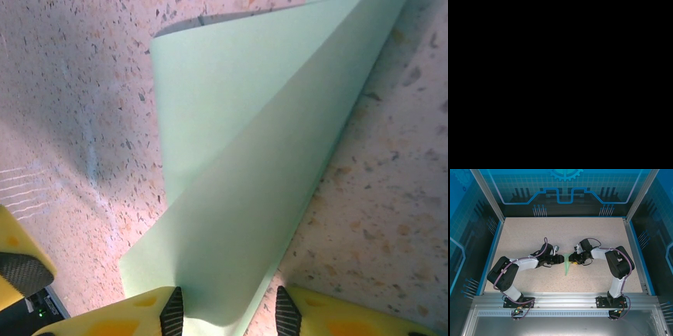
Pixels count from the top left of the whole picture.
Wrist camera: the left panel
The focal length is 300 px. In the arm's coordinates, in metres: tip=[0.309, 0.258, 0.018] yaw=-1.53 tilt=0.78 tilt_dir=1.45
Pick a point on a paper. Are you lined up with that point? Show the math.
Paper: pixel (255, 155)
Going straight down, the gripper lands at: (249, 287)
Offset right in the image ≈ 0.002 m
Offset up in the image ≈ 0.044 m
Image right, in the arm's axes = (cos(yaw), sin(yaw)) = (cos(-1.53), sin(-1.53)) = (0.041, -0.999)
Image up, in the arm's axes = (-sin(yaw), cos(yaw)) = (0.999, 0.041)
Move = offset right × image right + offset up × image up = 0.002 × (0.041, -0.999) + 0.044 × (0.999, 0.041) = (0.044, 0.000) m
Goal = tip + move = (0.309, 0.258) + (0.044, 0.000) = (0.353, 0.258) m
Length of the move = √(0.044² + 0.000²) = 0.044 m
Lined up (within 0.02 m)? 0.044 ≥ 0.02, so no
